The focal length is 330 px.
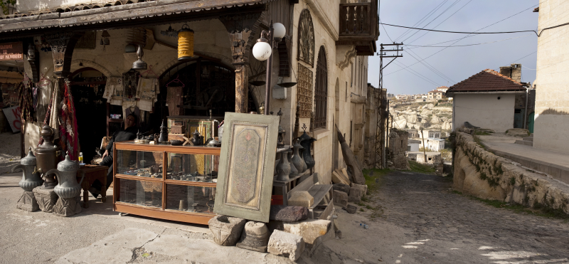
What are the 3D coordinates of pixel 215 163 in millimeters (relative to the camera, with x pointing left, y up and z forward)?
(968, -437, 4648)

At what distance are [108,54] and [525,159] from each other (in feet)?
38.0

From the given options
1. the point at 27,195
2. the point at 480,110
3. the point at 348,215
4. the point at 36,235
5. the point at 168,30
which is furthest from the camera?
the point at 480,110

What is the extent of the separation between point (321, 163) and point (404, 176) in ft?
40.5

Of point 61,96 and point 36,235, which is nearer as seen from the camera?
point 36,235

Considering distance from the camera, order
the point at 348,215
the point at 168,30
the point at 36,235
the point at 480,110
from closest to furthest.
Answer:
the point at 36,235
the point at 168,30
the point at 348,215
the point at 480,110

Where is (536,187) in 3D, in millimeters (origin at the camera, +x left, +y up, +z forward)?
(-5659, -1245, 7477)

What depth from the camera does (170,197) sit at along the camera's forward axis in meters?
4.89

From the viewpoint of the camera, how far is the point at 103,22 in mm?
5602

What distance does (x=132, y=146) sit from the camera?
504cm

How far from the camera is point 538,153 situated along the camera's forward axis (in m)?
10.9

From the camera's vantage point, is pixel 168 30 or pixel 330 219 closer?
pixel 330 219

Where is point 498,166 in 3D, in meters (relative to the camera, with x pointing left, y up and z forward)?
(-6.06, -0.98, 9.41)

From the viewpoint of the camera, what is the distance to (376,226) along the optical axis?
22.9ft

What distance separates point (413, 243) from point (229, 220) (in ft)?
11.5

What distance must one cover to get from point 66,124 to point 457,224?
8388 millimetres

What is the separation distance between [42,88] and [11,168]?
2.71 m

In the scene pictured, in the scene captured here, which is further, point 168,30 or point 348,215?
point 348,215

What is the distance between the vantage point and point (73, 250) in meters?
3.98

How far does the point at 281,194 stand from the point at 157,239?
5.60ft

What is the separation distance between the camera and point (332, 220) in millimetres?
5316

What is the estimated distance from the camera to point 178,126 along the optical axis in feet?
16.6

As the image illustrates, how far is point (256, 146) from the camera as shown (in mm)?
4199
